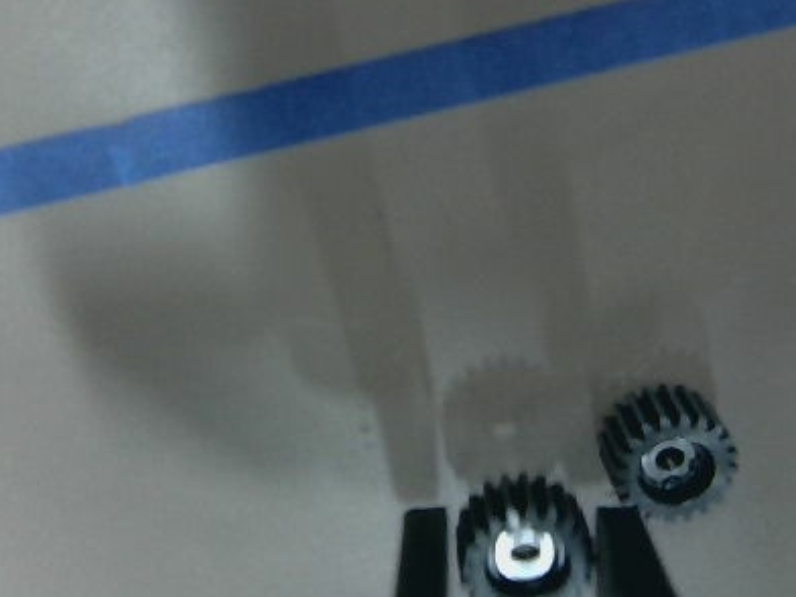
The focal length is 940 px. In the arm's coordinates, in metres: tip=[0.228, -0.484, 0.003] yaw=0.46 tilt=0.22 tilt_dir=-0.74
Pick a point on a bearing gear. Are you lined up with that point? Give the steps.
Bearing gear: at (518, 553)
Where the gripper would land: (521, 566)
Error right in the picture ≈ 0.000 m
Error up in the picture ≈ 0.002 m
Picture right, in the arm's axes = (cos(yaw), sin(yaw)) = (cos(0.46), sin(0.46)) = (0.896, 0.444)
Picture up, in the arm's axes = (-sin(yaw), cos(yaw)) = (-0.444, 0.896)
Move = error right * picture right + error up * picture up = 0.000 * (0.896, 0.444) + 0.002 * (-0.444, 0.896) = (-0.001, 0.002) m
Target = tip + move = (0.228, -0.484) + (-0.001, 0.002) = (0.227, -0.482) m
Length of the move = sqrt((-0.001)^2 + 0.002^2) = 0.002 m
Lined up (within 0.02 m)? 0.002 < 0.02, so yes
